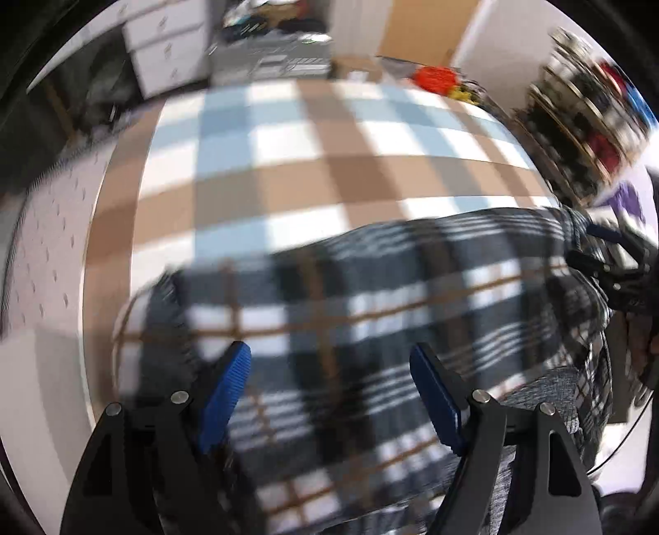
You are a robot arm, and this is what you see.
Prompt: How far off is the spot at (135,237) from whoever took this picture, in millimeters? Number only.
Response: 169

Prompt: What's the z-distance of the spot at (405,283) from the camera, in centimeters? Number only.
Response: 14.5

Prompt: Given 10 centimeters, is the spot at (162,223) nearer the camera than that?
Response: no

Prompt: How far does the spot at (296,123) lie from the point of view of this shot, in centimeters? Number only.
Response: 23.5

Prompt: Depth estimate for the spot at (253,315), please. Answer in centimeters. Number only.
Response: 12.9

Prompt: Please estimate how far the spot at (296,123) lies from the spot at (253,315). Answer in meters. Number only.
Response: 0.217

